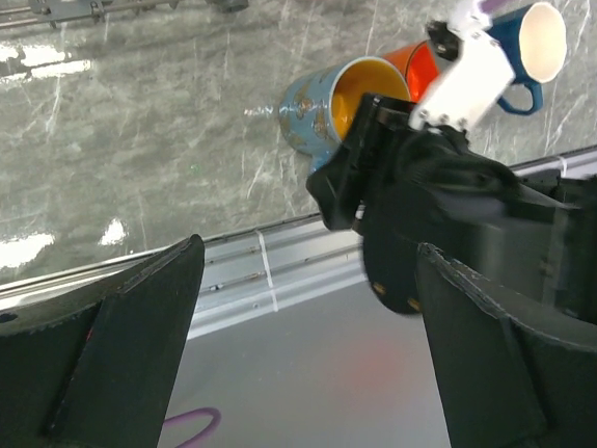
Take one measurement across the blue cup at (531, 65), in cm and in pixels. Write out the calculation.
Actual size ≈ 11.4 cm
Endpoints: (523, 7), (538, 109)
Apparent size = sqrt((538 - 523)^2 + (109 - 7)^2) = 103 px
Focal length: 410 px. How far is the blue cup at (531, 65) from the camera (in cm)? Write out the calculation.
Distance from the camera = focal length * actual size / apparent size = 410 * 11.4 / 103 = 45.4 cm
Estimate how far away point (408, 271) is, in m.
0.166
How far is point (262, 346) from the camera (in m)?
0.449
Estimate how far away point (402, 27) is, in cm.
48.3
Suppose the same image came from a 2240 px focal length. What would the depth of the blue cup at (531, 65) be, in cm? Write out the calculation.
Distance from the camera = focal length * actual size / apparent size = 2240 * 11.4 / 103 = 247.9 cm
